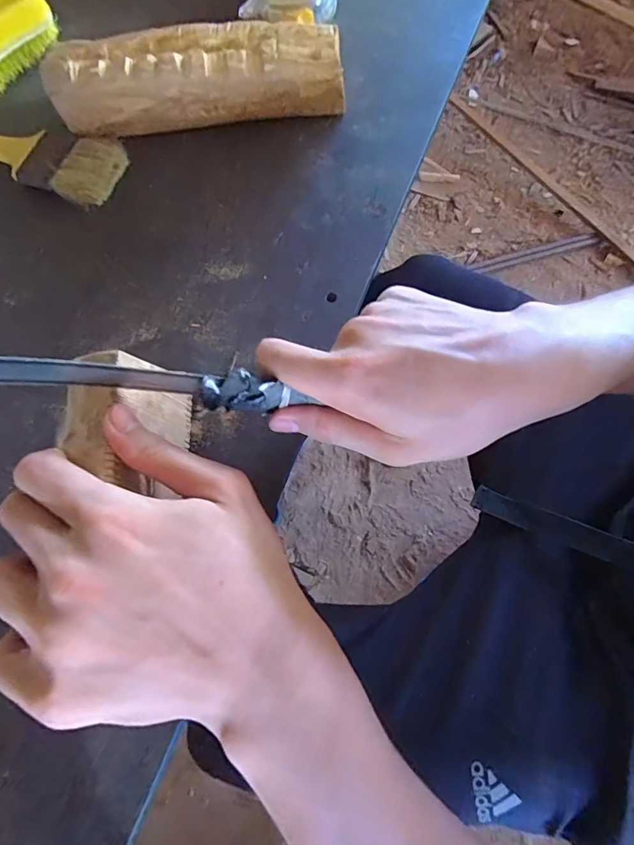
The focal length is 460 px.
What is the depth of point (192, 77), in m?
0.308
